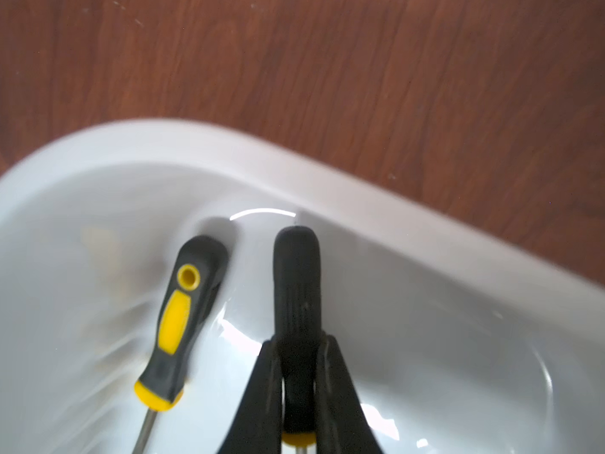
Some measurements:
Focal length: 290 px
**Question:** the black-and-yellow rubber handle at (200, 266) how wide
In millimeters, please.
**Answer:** 14 millimeters

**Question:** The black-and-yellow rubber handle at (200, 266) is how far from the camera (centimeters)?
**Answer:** 9.3 centimeters

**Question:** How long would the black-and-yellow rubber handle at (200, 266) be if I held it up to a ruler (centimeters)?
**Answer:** 6.2 centimeters

